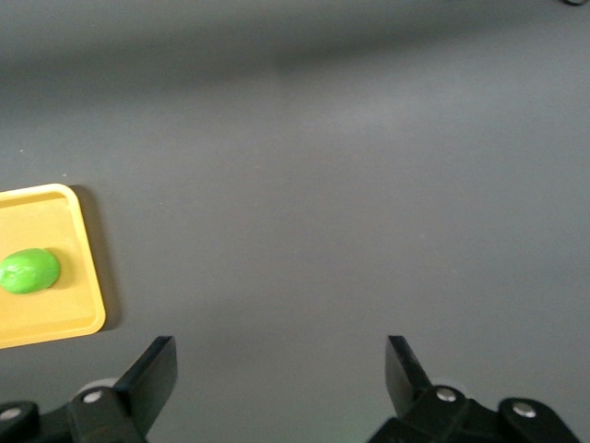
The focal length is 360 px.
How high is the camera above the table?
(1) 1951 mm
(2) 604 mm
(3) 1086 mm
2
